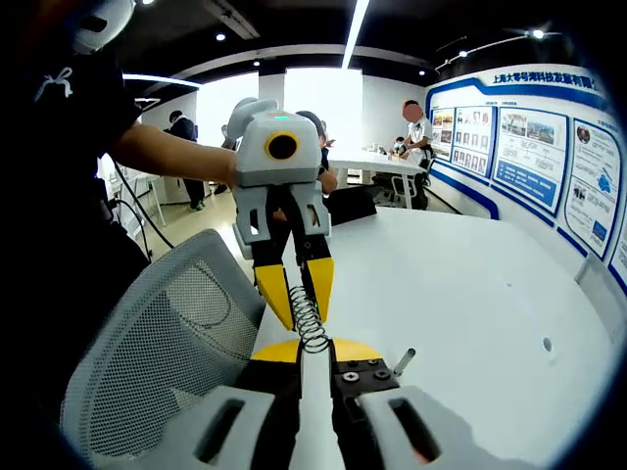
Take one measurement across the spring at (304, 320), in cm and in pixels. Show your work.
Actual size ~ 1.7 cm
Edge pixels: (295, 324), (319, 315)
Size in the image = sqrt((319 - 295)**2 + (324 - 315)**2) = 26 px
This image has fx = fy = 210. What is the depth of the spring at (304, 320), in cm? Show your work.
Depth = focal length * actual size / size in the image = 210 * 1.7 / 26 = 13.7 cm
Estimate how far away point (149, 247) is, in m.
1.87
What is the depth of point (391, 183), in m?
2.29
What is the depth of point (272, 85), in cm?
355.1
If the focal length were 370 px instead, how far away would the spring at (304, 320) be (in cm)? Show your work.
Depth = focal length * actual size / size in the image = 370 * 1.7 / 26 = 24.2 cm
